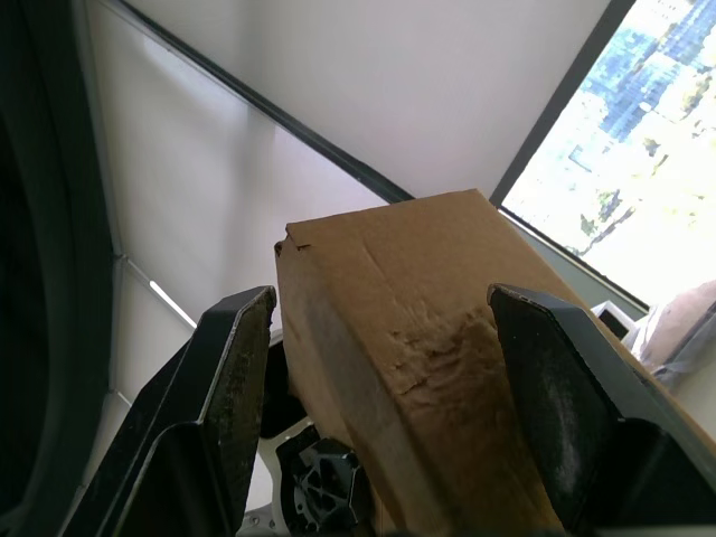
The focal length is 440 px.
> Judging by depth only, is the point at (298, 96) nearer to the viewer than the point at (365, 488)? Return JSON.
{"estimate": false}
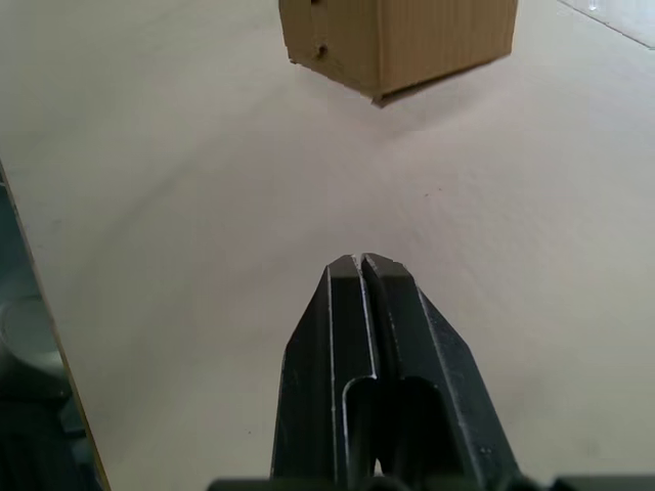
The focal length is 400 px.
> Judging by depth only, is the point at (314, 45) nearer to the viewer than the point at (351, 172)? Return JSON.
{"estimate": false}
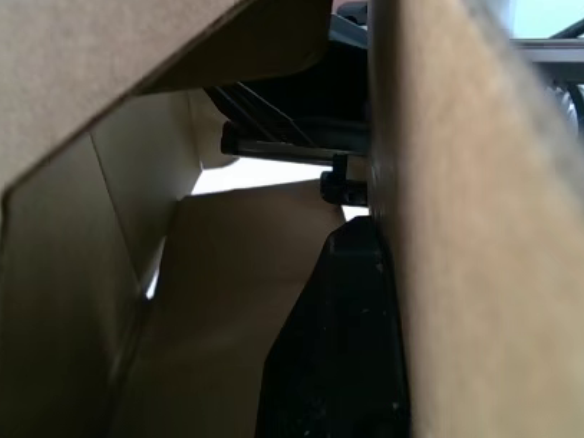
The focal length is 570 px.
> Judging by depth only, is the point at (547, 378) nearer to the viewer than the point at (395, 290)? Return JSON.
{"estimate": true}
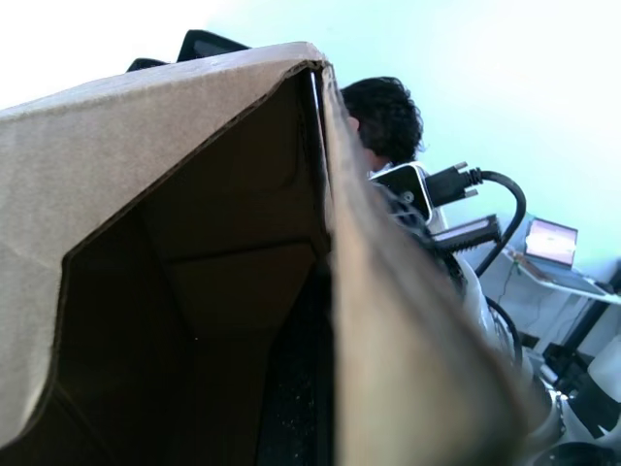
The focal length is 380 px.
> Judging by depth only, is the point at (613, 382) nearer to the viewer than the point at (363, 189)? Return JSON.
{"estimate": false}
